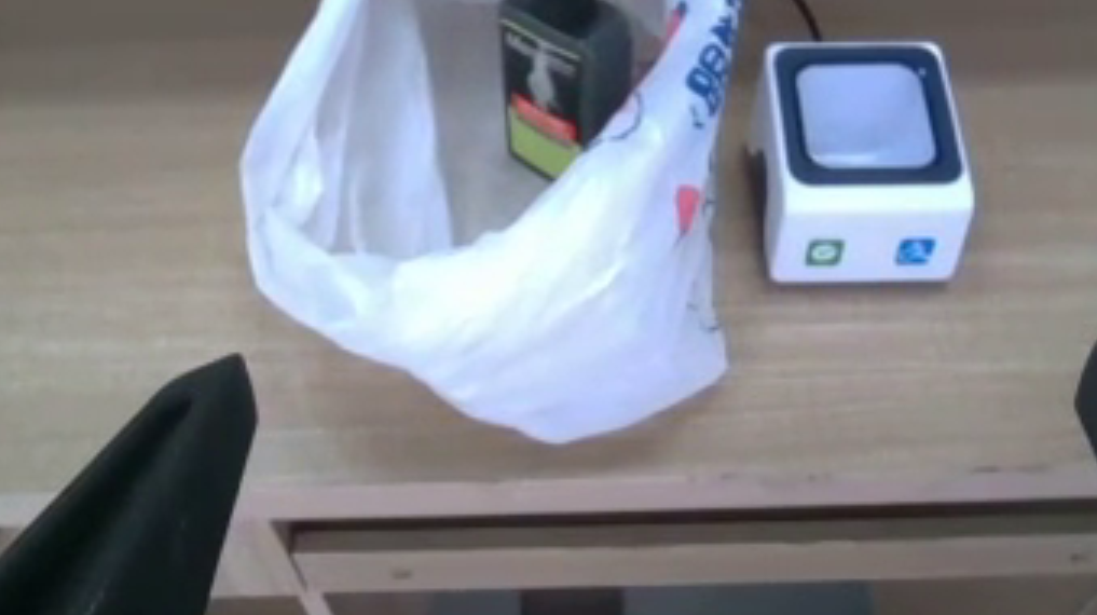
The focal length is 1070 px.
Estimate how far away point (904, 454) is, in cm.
49.0
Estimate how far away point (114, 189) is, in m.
0.584
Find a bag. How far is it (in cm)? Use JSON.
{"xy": [493, 279], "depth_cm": 42.6}
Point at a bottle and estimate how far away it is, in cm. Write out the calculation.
Location: (567, 37)
Edges: (503, 48), (629, 48)
Apparent size = 629 - 503 = 126 px
True size ≈ 6.3 cm
Depth = focal length · true size / apparent size = 1070 · 6.3 / 126 = 53.5 cm
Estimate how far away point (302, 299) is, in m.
0.446
